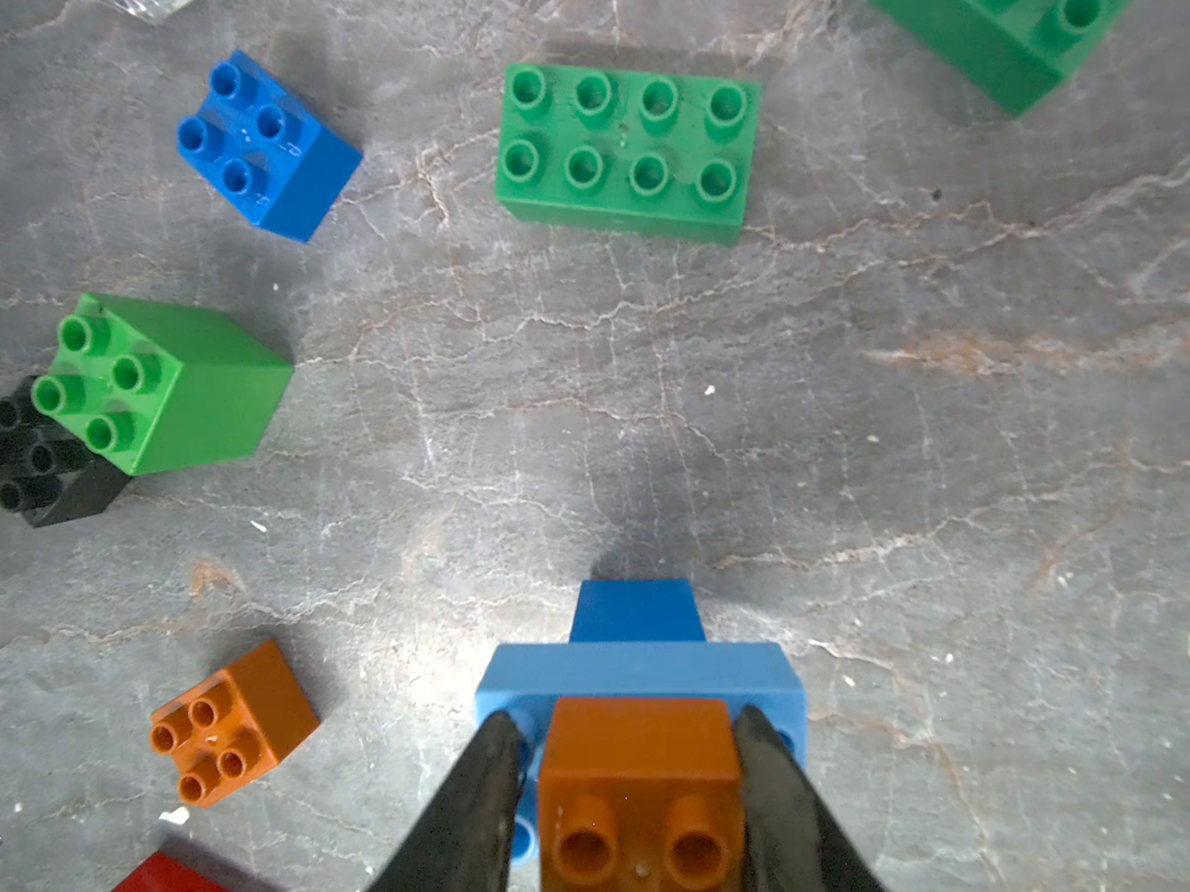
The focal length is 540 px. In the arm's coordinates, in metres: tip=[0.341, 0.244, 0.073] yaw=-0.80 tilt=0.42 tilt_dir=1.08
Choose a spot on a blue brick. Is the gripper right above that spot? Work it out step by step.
Blue brick: pixel (636, 612)
Where the gripper would land: (627, 734)
Offset right in the image: about -0.005 m
Offset up in the image: about 0.002 m
Image right, in the arm's axes = (cos(yaw), sin(yaw)) = (cos(-0.80), sin(-0.80)) = (0.697, -0.717)
Image up, in the arm's axes = (-sin(yaw), cos(yaw)) = (0.717, 0.697)
Move = offset right * image right + offset up * image up = -0.005 * (0.697, -0.717) + 0.002 * (0.717, 0.697) = (-0.002, 0.005) m
Target = tip + move = (0.341, 0.244) + (-0.002, 0.005) = (0.339, 0.249) m
Distance to move = sqrt((-0.002)^2 + 0.005^2) = 0.005 m
Lined up (within 0.02 m)? 0.005 < 0.02, so yes
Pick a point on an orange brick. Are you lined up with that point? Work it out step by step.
Orange brick: pixel (640, 771)
Where the gripper would land: (627, 734)
Offset right in the image: about 0.003 m
Offset up in the image: about 0.003 m
Image right, in the arm's axes = (cos(yaw), sin(yaw)) = (cos(-0.80), sin(-0.80)) = (0.697, -0.717)
Image up, in the arm's axes = (-sin(yaw), cos(yaw)) = (0.717, 0.697)
Move = offset right * image right + offset up * image up = 0.003 * (0.697, -0.717) + 0.003 * (0.717, 0.697) = (0.004, 0.000) m
Target = tip + move = (0.341, 0.244) + (0.004, 0.000) = (0.345, 0.244) m
Distance to move = sqrt(0.004^2 + 0.000^2) = 0.004 m
Lined up (within 0.02 m)? 0.004 < 0.02, so yes
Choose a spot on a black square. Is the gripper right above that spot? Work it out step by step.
Black square: pixel (33, 465)
Where the gripper would land: (627, 734)
Offset right in the image: about -0.180 m
Offset up in the image: about 0.036 m
Image right, in the arm's axes = (cos(yaw), sin(yaw)) = (cos(-0.80), sin(-0.80)) = (0.697, -0.717)
Image up, in the arm's axes = (-sin(yaw), cos(yaw)) = (0.717, 0.697)
Move = offset right * image right + offset up * image up = -0.180 * (0.697, -0.717) + 0.036 * (0.717, 0.697) = (-0.100, 0.154) m
Target = tip + move = (0.341, 0.244) + (-0.100, 0.154) = (0.241, 0.398) m
Distance to move = sqrt((-0.100)^2 + 0.154^2) = 0.184 m
Lined up (within 0.02 m)? 0.184 >= 0.02, so no
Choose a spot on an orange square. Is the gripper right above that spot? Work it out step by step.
Orange square: pixel (235, 724)
Where the gripper would land: (627, 734)
Offset right in the image: about -0.125 m
Offset up in the image: about -0.036 m
Image right, in the arm's axes = (cos(yaw), sin(yaw)) = (cos(-0.80), sin(-0.80)) = (0.697, -0.717)
Image up, in the arm's axes = (-sin(yaw), cos(yaw)) = (0.717, 0.697)
Move = offset right * image right + offset up * image up = -0.125 * (0.697, -0.717) + (-0.036) * (0.717, 0.697) = (-0.113, 0.065) m
Target = tip + move = (0.341, 0.244) + (-0.113, 0.065) = (0.228, 0.309) m
Distance to move = sqrt((-0.113)^2 + 0.065^2) = 0.130 m
Lined up (within 0.02 m)? 0.130 >= 0.02, so no
